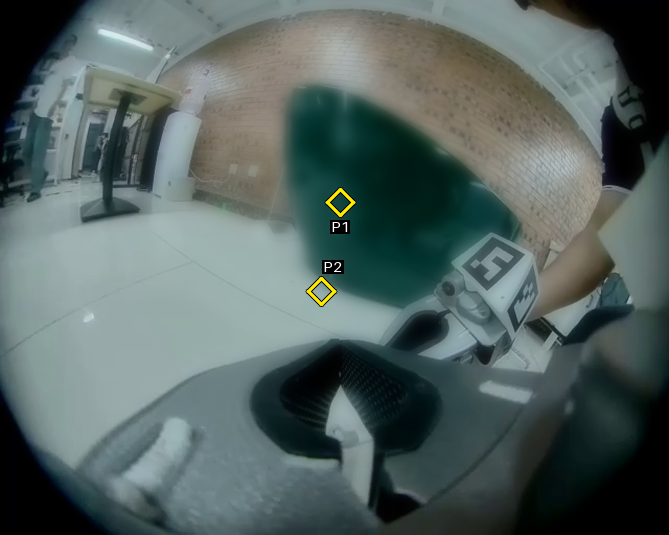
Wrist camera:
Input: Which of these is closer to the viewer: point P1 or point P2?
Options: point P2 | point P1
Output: point P1
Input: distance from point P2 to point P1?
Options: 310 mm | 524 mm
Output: 310 mm
